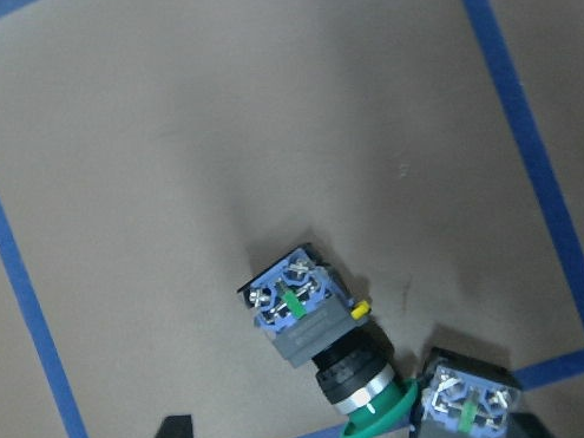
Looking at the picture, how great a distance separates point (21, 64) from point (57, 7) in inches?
1.17

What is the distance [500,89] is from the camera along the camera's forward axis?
8.58 inches

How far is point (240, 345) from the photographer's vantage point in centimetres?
23.9

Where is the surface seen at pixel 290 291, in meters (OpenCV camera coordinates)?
(0.000, 0.028, 0.212)

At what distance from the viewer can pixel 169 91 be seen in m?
0.239

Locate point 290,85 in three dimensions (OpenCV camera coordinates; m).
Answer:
(0.000, -0.056, 0.231)

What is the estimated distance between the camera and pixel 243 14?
0.762 feet

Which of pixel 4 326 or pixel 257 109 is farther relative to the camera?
pixel 4 326

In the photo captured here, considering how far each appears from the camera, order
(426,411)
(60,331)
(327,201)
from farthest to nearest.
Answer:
(60,331) → (327,201) → (426,411)

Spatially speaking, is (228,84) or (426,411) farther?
(228,84)

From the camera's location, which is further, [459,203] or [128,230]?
[128,230]

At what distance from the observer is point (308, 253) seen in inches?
8.82

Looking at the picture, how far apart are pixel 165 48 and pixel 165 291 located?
105 mm

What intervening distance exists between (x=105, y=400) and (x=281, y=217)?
0.382ft

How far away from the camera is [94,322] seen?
249mm

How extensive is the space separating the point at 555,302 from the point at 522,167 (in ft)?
0.187

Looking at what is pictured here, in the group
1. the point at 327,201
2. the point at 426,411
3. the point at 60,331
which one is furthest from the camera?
the point at 60,331

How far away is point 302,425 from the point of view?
0.236 m

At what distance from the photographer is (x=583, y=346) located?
21.7 centimetres

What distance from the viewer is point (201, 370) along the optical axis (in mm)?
242

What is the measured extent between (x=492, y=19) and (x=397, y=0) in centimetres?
3.9

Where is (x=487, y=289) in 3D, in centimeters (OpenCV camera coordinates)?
(8.1, 2.9, 22.2)

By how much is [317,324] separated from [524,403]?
0.309 feet
